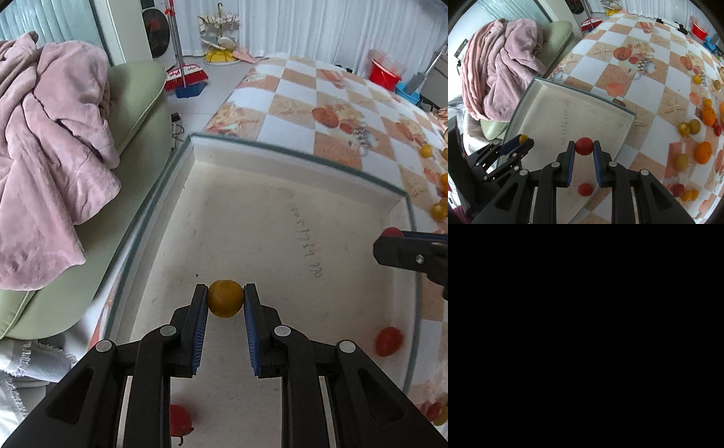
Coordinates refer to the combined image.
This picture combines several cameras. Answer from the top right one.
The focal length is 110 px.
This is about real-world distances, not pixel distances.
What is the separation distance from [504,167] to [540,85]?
188mm

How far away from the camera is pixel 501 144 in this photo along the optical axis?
0.144 m

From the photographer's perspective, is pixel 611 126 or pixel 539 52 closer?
pixel 611 126

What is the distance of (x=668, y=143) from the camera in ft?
0.409

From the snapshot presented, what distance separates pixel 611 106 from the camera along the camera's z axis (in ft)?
0.470

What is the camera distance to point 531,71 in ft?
1.393

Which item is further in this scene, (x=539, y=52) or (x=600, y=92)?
(x=539, y=52)

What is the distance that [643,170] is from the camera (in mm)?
65

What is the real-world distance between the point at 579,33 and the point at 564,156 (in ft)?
4.797

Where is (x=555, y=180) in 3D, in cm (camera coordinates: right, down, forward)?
(-2.0, 4.5, 6.4)

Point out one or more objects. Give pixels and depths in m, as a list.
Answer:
- red tomato [584,145]: 0.112 m
- checkered tablecloth [643,96]: 0.160 m

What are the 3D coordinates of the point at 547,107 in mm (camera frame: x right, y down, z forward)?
(-73, -21, 207)

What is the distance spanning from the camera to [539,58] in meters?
0.497

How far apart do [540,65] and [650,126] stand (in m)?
0.517

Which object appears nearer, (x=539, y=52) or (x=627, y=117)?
(x=627, y=117)

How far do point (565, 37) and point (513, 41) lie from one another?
1.095ft

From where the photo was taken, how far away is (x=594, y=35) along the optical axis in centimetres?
24.0

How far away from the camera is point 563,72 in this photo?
226 millimetres
